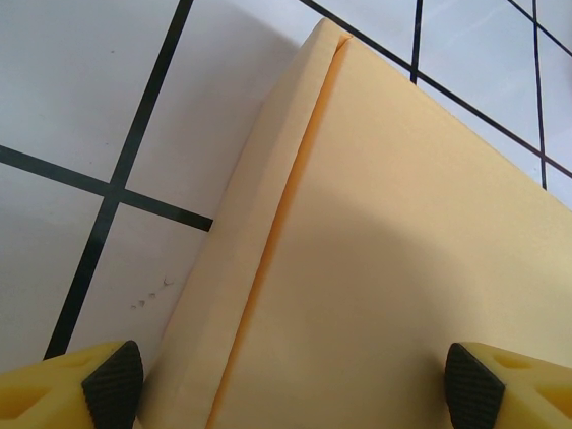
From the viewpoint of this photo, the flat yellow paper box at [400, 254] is 97 mm away.
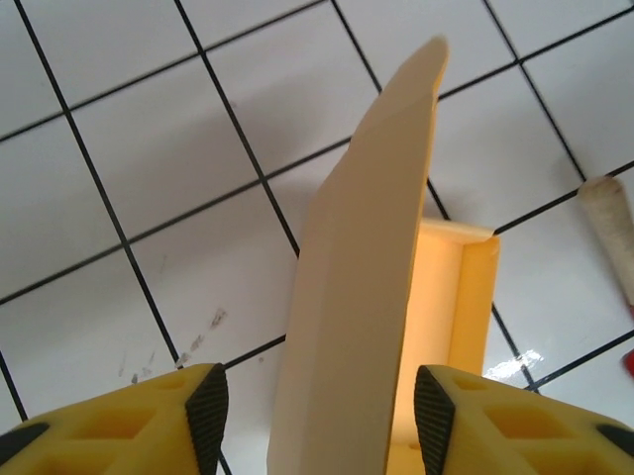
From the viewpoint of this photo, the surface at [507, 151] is 269 mm away.
